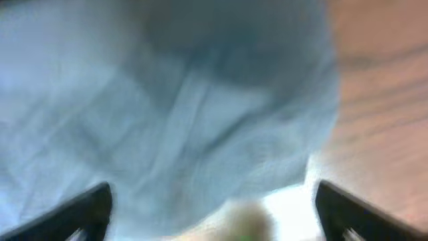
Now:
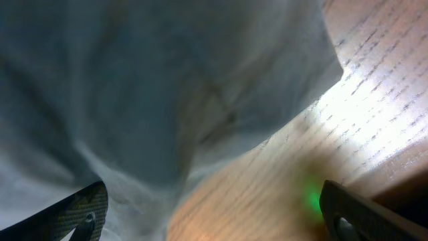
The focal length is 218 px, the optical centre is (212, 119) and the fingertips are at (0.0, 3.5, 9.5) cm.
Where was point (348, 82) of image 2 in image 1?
[305, 188]
